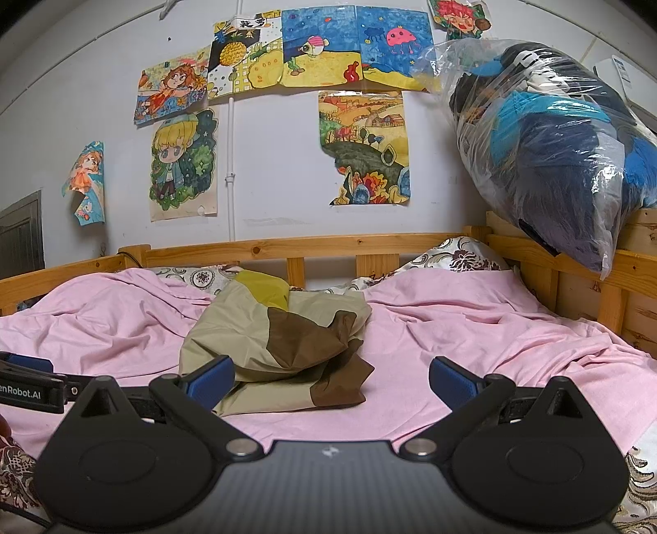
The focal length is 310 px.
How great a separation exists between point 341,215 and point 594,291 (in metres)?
0.684

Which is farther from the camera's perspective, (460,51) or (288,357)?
(460,51)

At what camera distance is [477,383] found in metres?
0.089

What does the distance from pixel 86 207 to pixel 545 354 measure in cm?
118.8

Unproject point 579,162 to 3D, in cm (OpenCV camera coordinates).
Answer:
(34.6, -17.5, 29.5)

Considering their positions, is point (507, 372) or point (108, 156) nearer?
point (507, 372)

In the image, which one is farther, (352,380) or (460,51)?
(460,51)

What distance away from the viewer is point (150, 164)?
2.784 feet

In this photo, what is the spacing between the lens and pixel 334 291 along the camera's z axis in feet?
2.562

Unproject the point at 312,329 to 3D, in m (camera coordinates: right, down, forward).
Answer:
(-0.025, 0.055, 0.393)

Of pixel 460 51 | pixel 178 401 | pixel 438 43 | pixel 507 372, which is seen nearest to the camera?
pixel 178 401

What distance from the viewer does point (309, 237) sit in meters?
0.823

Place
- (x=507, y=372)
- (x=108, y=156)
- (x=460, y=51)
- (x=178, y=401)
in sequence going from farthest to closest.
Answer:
(x=108, y=156)
(x=460, y=51)
(x=507, y=372)
(x=178, y=401)

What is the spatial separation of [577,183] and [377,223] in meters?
0.612

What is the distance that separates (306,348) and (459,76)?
2.614 ft

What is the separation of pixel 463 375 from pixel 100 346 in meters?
0.553

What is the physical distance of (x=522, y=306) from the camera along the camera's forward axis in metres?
0.489

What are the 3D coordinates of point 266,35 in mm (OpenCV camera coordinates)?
(-222, -847, 750)

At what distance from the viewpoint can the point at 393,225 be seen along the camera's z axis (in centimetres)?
87.2

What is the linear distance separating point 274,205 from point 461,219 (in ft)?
1.859

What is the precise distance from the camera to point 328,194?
862mm

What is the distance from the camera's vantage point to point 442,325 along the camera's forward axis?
50.7 centimetres

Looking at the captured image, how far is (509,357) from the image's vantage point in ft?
1.164
